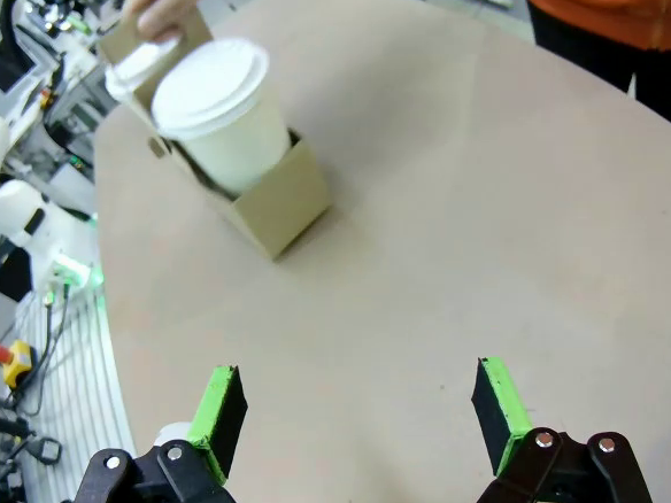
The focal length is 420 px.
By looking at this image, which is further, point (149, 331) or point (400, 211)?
point (149, 331)

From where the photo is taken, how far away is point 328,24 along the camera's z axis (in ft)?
2.00

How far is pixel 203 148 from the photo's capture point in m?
0.30

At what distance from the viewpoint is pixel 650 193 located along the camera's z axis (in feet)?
0.90

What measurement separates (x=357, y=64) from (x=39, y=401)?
2.753 ft

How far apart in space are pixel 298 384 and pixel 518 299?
18.4 centimetres

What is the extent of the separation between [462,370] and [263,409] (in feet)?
0.54

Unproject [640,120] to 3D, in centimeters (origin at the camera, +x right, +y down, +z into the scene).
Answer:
(28.7, -12.7, 30.6)

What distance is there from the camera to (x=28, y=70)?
211.3 centimetres

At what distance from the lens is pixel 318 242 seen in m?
0.39

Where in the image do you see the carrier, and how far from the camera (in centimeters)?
[271, 204], 35.7 centimeters

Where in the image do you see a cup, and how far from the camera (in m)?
[222,108], 0.269 m

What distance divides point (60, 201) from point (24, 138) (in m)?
0.43

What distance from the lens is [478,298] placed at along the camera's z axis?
299 millimetres

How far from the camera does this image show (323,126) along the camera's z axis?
473 millimetres

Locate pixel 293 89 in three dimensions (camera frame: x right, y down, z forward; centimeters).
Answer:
(-5.7, -22.3, 54.3)

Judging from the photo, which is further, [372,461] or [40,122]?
[40,122]

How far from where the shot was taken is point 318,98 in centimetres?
50.7

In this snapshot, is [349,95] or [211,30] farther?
[211,30]
